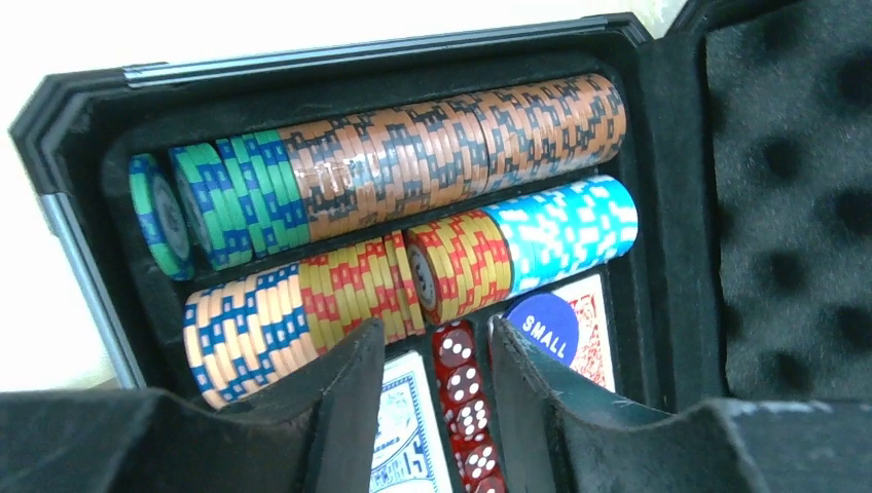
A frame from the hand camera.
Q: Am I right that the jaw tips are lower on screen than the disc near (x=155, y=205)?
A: Yes
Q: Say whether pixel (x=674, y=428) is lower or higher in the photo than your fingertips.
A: Lower
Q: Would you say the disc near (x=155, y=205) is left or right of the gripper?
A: Left
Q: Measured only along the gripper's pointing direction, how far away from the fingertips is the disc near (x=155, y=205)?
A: 0.4 inches
